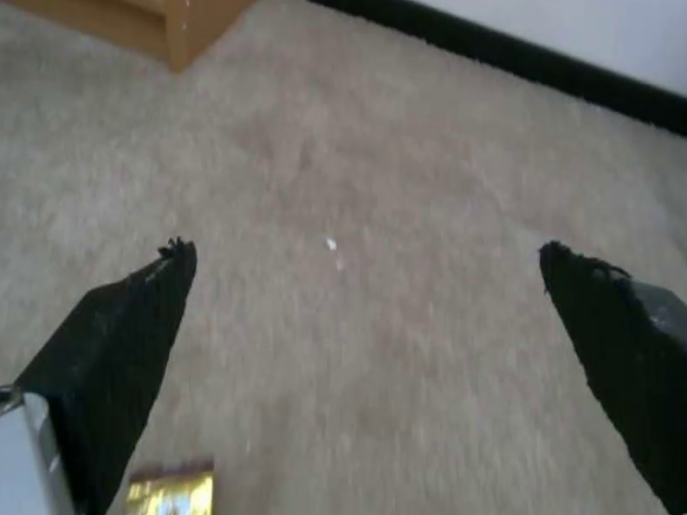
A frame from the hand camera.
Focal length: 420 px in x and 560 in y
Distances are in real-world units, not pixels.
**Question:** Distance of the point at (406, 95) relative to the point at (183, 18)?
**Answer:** About 12.4 in.

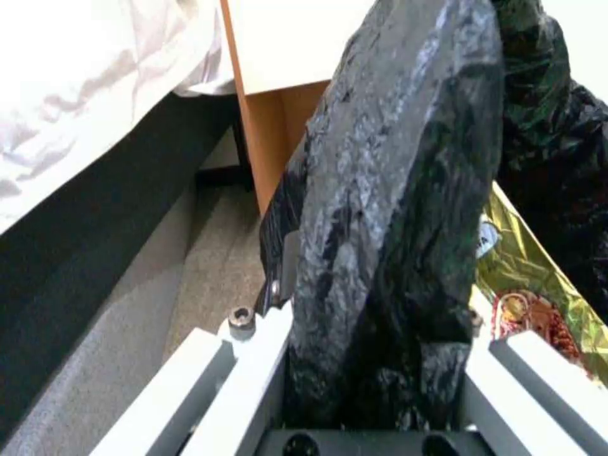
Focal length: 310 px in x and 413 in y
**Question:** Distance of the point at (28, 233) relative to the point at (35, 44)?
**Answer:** About 4.5 in.

